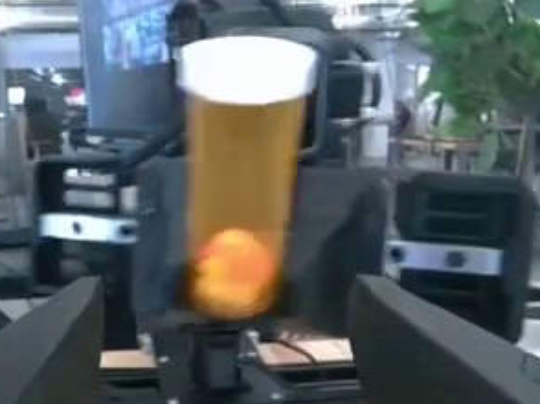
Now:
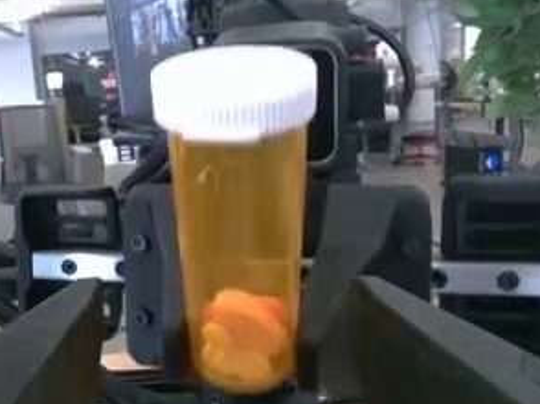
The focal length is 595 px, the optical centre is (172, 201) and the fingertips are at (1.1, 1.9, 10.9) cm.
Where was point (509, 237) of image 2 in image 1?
[458, 224]
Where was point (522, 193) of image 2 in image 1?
[468, 185]
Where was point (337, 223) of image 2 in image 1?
[313, 200]
